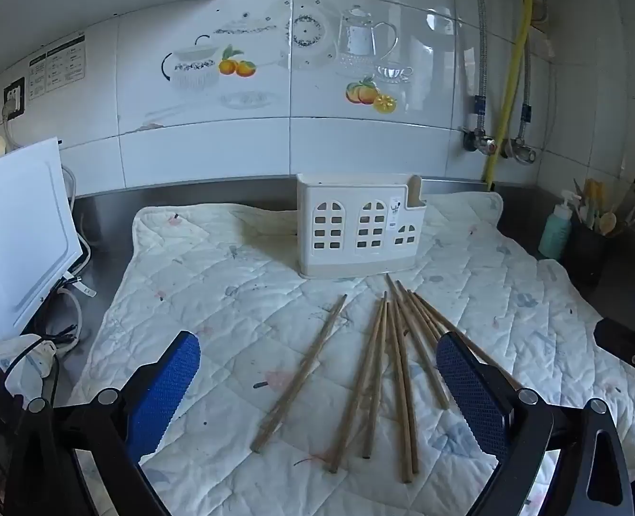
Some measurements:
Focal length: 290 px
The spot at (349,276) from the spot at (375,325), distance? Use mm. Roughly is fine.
about 115mm
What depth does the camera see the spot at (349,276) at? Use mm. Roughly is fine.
about 438mm
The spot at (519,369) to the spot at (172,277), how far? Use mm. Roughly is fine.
about 494mm
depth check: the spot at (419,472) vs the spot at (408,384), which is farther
the spot at (408,384)
